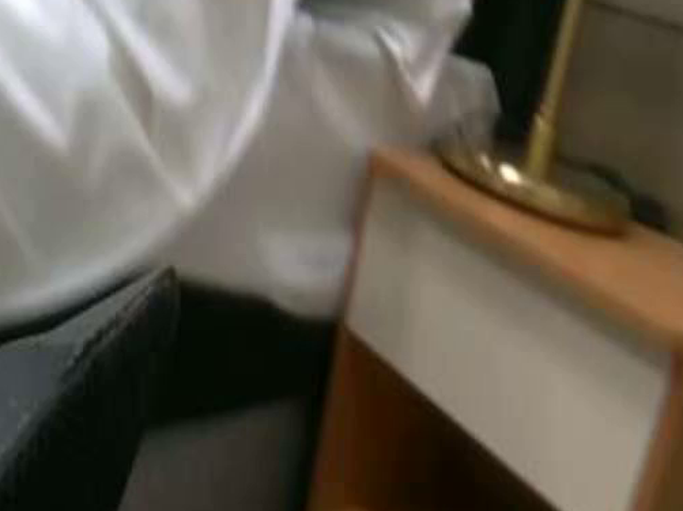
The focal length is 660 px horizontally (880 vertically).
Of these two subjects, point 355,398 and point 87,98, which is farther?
point 355,398

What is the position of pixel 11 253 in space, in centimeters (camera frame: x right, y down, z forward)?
(-18.0, -0.1, 38.2)

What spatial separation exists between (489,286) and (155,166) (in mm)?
260

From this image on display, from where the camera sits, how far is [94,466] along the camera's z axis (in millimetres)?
95

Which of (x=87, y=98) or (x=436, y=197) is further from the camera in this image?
(x=436, y=197)

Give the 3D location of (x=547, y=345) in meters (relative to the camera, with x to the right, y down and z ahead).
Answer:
(0.155, 0.051, 0.482)

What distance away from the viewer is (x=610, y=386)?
0.45m

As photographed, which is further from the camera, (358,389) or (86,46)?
(358,389)

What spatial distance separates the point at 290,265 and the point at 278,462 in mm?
190

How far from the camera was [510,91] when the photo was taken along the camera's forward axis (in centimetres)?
72.4

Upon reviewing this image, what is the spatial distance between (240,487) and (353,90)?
31.5 cm

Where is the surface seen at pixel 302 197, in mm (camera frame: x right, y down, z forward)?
(-32, -38, 584)

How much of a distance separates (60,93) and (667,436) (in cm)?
40.2

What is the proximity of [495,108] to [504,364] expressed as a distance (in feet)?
0.89

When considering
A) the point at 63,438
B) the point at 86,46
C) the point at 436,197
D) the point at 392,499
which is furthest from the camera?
the point at 392,499

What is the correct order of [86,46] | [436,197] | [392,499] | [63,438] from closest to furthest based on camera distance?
[63,438] < [86,46] < [436,197] < [392,499]

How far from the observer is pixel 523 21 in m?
0.71

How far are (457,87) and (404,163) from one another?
4.39 inches

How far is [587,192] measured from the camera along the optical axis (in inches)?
22.15

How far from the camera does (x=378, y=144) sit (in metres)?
0.61

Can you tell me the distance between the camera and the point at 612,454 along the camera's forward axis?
17.61 inches

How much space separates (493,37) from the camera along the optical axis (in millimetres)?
712

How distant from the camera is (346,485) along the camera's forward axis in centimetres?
71.0
